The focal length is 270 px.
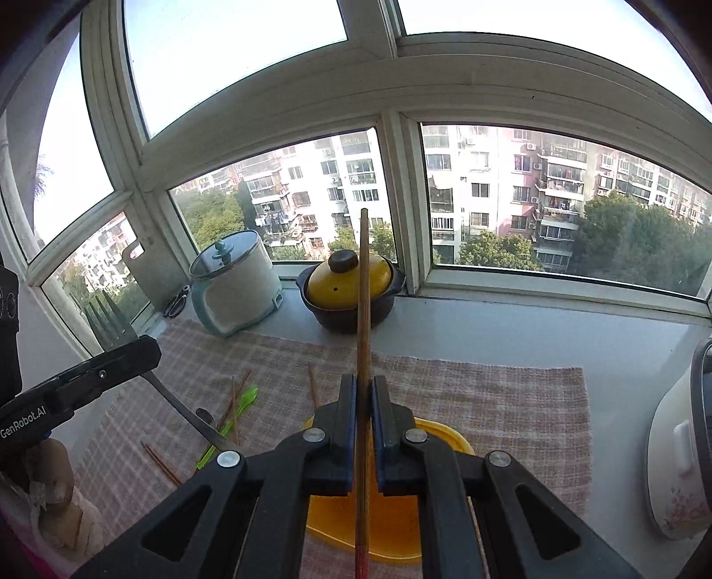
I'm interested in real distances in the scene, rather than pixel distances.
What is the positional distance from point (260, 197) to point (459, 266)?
45.3 centimetres

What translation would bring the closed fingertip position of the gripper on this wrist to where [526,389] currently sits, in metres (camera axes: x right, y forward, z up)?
(0.238, 0.196, -0.076)

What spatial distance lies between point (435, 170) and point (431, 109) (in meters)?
0.12

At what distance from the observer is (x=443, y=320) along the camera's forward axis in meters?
0.46

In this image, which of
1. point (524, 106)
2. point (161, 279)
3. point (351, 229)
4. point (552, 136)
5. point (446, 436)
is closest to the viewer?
point (446, 436)

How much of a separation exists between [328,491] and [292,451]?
0.053 ft

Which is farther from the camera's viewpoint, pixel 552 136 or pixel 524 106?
pixel 552 136

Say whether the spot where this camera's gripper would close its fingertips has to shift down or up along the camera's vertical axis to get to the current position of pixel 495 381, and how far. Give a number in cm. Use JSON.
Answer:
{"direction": "down", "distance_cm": 6.6}

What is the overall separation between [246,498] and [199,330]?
2.033 feet

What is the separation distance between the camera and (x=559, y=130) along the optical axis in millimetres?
249

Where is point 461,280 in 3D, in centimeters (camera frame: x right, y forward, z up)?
(19.9, 50.0, 5.7)

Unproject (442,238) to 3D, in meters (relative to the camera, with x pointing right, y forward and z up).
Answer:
(0.158, 0.489, 0.134)

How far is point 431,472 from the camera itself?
6.3 cm

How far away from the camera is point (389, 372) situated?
40.3cm

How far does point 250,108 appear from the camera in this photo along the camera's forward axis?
0.34m

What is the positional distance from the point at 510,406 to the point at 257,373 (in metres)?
0.41

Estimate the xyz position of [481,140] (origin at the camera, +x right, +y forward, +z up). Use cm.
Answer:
(19.1, 33.5, 26.4)

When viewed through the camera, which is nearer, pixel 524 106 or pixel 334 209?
pixel 524 106

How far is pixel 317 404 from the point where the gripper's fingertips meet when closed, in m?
0.28

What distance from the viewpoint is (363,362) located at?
121mm

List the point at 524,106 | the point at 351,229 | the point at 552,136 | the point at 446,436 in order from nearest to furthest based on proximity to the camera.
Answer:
the point at 446,436 → the point at 524,106 → the point at 552,136 → the point at 351,229

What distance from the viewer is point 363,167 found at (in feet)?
1.43

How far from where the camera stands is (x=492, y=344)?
0.40 m

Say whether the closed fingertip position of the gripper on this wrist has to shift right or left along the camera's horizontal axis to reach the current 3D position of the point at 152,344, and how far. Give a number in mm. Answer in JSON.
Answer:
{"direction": "left", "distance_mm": 115}

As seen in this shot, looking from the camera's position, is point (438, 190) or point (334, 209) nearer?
point (438, 190)

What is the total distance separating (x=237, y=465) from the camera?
0.06 meters

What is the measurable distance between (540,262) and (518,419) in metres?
0.31
